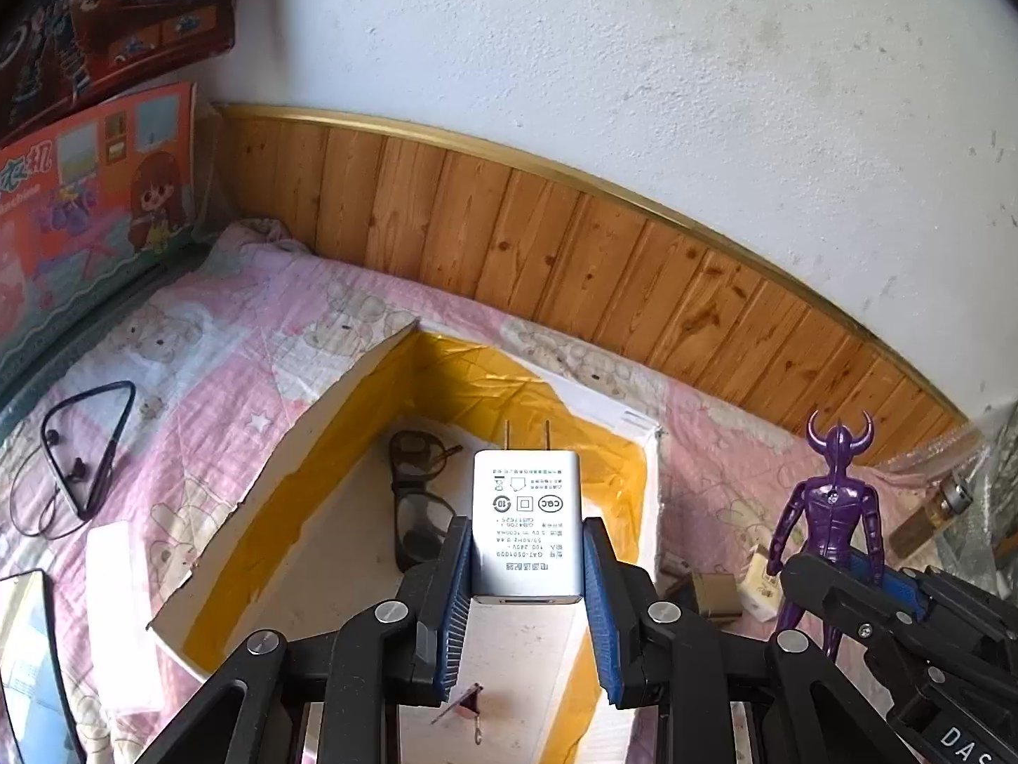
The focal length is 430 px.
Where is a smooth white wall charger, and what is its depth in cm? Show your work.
Pixel: (527, 552)
Opposite edges: (527, 450), (527, 603)
Apparent size = 603 - 450 = 153 px
True size ≈ 4.2 cm
Depth = focal length · true size / apparent size = 430 · 4.2 / 153 = 11.8 cm
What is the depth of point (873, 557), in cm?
11.0
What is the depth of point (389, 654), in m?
0.070
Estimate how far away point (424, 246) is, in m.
0.573
